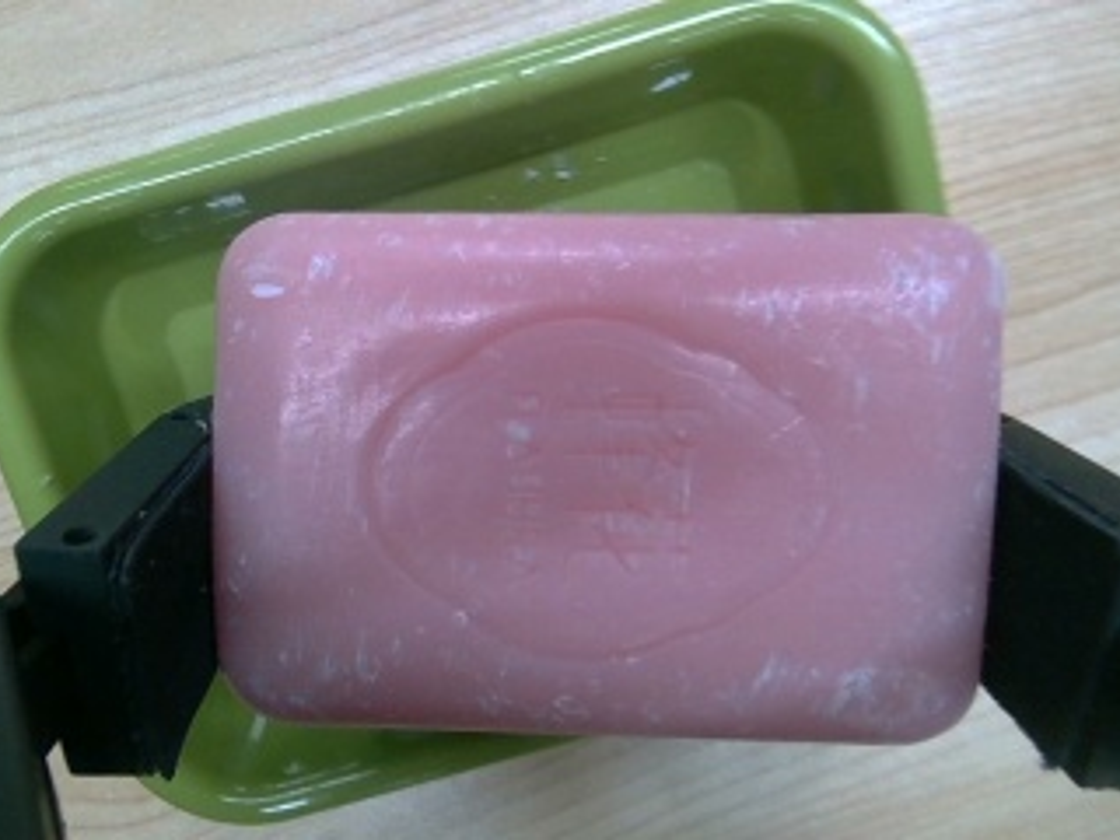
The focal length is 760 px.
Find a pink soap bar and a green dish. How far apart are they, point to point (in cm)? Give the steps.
Pink soap bar: pixel (610, 435), depth: about 6.9 cm
Green dish: pixel (708, 106), depth: about 11.3 cm
Offset across the image: about 5.3 cm
Depth offset = 11.3 - 6.9 = 4.4 cm
Total distance = sqrt(offset across the image^2 + depth offset^2) = sqrt(5.3^2 + 4.4^2) = 6.9 cm
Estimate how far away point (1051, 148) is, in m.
0.133
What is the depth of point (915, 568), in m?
0.070
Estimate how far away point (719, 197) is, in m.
0.123
